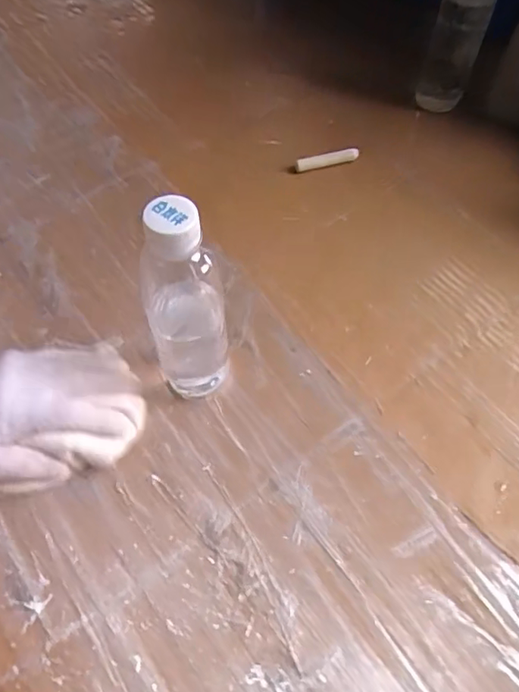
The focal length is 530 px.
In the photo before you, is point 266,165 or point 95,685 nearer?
point 95,685

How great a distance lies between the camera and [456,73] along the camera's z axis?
0.63 m

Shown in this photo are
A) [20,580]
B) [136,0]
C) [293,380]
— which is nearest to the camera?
[20,580]

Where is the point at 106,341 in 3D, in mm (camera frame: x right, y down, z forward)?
(-138, -3, 478)

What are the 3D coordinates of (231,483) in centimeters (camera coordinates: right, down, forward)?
(-2.2, 11.0, 41.1)

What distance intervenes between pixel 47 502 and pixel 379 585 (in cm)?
25.8

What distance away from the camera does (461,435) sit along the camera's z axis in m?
0.43

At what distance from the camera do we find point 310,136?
0.61 metres

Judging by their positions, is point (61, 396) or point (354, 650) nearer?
point (354, 650)

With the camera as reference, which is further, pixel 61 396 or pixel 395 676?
pixel 61 396

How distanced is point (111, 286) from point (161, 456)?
7.30 inches

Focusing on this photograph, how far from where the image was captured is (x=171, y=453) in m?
0.42

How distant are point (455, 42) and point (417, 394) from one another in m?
0.40

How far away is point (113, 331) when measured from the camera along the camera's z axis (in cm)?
48.2

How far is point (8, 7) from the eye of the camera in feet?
2.53

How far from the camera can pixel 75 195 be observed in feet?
1.90

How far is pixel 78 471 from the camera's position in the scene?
40.9 cm

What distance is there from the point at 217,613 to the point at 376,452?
173 mm

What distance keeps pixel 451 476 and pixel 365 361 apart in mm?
120

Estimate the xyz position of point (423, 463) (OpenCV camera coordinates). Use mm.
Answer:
(132, 95, 417)

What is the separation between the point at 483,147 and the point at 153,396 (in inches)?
18.35

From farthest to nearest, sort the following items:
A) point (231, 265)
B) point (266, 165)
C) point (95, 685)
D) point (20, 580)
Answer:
1. point (266, 165)
2. point (231, 265)
3. point (20, 580)
4. point (95, 685)

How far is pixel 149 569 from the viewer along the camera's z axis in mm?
377
